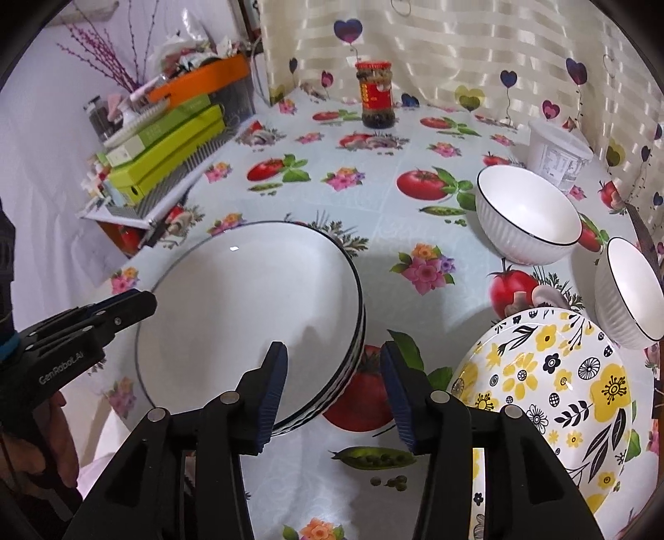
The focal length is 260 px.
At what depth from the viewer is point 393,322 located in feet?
0.655

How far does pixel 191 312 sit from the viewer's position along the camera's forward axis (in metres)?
0.183

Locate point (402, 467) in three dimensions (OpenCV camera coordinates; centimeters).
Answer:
(4.8, 12.6, 13.6)

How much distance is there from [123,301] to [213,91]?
23.44 inches

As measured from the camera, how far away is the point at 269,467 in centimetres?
14.7

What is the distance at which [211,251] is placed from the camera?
0.203m

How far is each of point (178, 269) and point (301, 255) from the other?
0.108 m

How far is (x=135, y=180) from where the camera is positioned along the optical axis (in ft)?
1.143

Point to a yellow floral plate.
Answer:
(551, 395)

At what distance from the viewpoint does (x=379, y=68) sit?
316mm

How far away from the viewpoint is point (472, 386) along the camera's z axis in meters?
0.134

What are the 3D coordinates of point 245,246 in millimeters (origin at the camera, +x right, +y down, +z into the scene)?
(-72, -30, 205)

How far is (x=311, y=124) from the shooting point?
47.6 cm

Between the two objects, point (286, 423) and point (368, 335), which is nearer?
point (286, 423)

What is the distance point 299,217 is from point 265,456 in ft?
0.811

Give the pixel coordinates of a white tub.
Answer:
(557,156)

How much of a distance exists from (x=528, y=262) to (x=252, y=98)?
0.804 metres

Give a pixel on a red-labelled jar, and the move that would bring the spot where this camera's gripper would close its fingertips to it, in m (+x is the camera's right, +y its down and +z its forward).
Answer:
(375, 96), offset (0.077, -0.367, 0.233)

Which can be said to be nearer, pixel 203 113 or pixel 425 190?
pixel 425 190

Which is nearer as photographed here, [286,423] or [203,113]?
[286,423]
